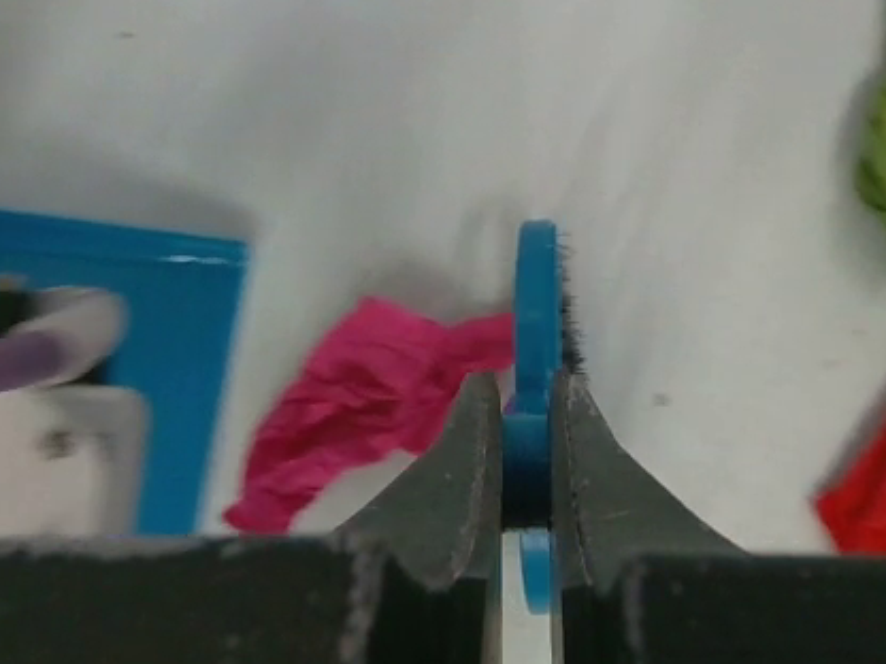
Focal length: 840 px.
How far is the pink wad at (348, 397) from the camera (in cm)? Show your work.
True span ≈ 4.0 cm
Endpoints: (309, 358), (398, 447)
Span in pixels = sqrt((398 - 309)^2 + (447 - 358)^2) = 126 px
Depth = focal length * true span / span in pixels = 840 * 4.0 / 126 = 26.7 cm
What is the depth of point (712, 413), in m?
0.273
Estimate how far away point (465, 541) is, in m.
0.077
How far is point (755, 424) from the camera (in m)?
0.273
